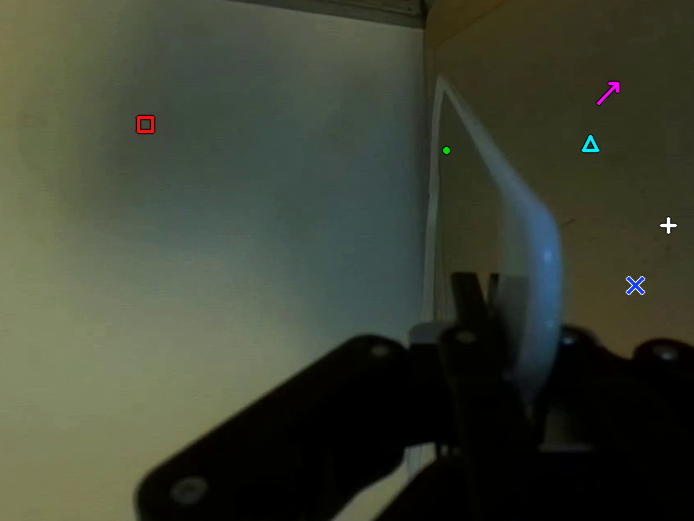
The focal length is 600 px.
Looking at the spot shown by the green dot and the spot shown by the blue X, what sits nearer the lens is the spot shown by the blue X.
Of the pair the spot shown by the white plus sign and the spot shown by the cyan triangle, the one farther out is the spot shown by the cyan triangle.
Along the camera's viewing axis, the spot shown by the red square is 53 centimetres out.
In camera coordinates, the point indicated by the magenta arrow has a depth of 40 centimetres.
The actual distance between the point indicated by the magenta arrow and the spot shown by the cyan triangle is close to 4 centimetres.
